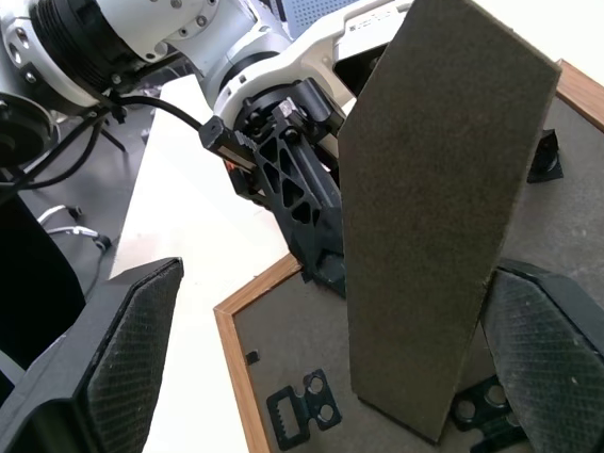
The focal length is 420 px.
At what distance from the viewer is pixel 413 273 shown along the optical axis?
0.099 meters

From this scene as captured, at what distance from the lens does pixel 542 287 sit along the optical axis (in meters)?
0.078

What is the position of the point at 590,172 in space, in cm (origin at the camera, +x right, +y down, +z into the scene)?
(10.8, -2.0, 16.1)

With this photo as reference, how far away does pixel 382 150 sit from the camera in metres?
0.091

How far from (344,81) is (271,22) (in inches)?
2.66

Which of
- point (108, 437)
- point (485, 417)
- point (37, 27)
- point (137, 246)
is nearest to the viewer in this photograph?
point (108, 437)

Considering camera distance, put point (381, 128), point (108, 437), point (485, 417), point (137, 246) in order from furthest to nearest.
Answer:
point (137, 246) > point (485, 417) > point (381, 128) > point (108, 437)

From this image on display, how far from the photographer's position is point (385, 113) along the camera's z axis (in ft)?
0.287

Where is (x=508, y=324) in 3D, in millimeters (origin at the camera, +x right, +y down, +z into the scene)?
(42, 20, 86)

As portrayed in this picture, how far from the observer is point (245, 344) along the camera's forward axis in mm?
198

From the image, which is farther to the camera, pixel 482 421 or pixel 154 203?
pixel 154 203

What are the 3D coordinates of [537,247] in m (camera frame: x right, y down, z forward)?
(0.082, 0.007, 0.149)

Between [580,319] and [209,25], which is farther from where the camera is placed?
[209,25]

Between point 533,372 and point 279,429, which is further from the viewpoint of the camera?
point 279,429

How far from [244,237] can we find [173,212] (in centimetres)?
8.5

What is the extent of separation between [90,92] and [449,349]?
0.738ft

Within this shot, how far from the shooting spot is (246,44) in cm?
20.9

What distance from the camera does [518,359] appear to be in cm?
8.4

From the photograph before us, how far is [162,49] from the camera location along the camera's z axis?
0.722 ft

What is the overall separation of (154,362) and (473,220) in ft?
0.228

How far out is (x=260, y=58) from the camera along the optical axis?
21.0cm

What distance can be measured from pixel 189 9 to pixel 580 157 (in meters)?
0.188
